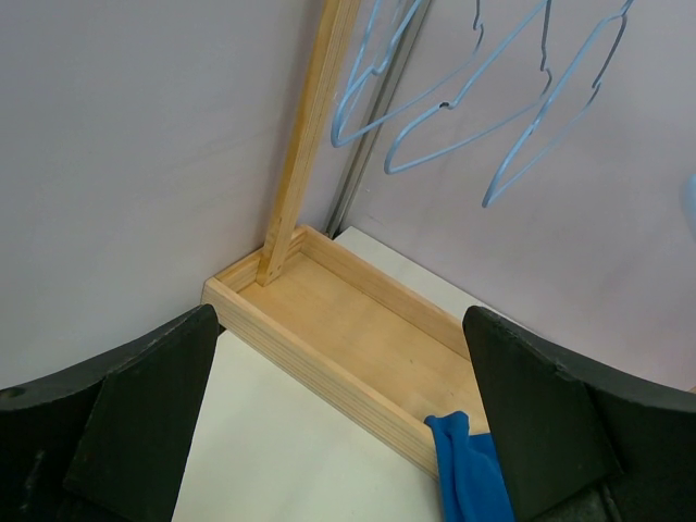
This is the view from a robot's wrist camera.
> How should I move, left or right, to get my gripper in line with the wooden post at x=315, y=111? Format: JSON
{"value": "left"}
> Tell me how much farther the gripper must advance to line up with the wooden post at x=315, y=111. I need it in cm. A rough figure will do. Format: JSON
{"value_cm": 36}
